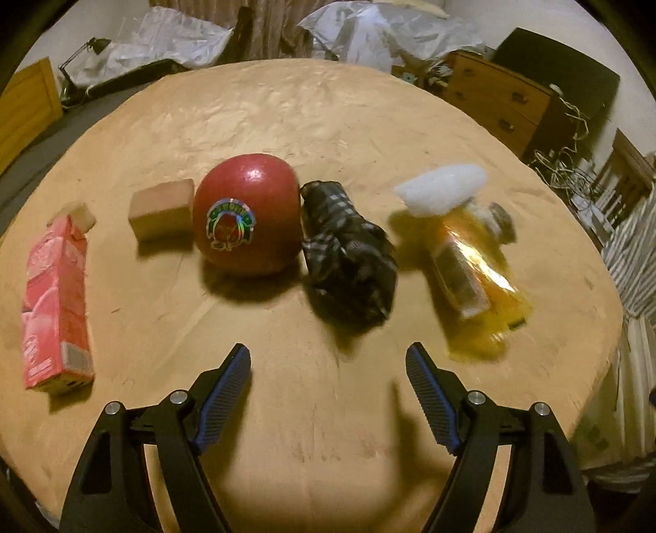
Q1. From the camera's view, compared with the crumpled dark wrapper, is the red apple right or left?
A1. left

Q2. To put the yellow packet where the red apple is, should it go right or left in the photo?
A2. left

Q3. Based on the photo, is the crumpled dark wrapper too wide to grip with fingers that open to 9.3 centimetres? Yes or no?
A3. no

